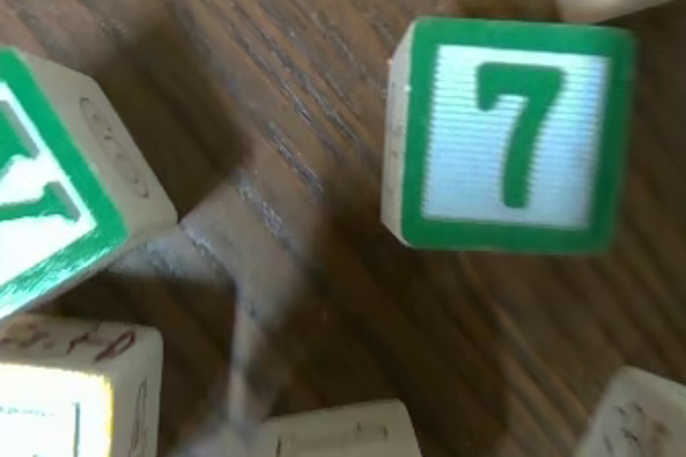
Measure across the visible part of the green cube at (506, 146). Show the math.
Physical size ≈ 3.0 cm
Edges: (500, 249), (515, 23)
Size in pixels = √((515 − 500)² + (249 − 23)²) = 226 px
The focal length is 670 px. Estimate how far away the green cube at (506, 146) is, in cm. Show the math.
Distance from the camera = focal length × physical size / size in pixels = 670 × 3.0 / 226 = 8.9 cm
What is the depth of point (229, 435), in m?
0.128
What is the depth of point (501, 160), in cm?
8.8
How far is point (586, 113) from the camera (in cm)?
8.7
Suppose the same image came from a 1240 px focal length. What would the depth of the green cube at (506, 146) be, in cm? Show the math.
Distance from the camera = focal length × physical size / size in pixels = 1240 × 3.0 / 226 = 16.5 cm
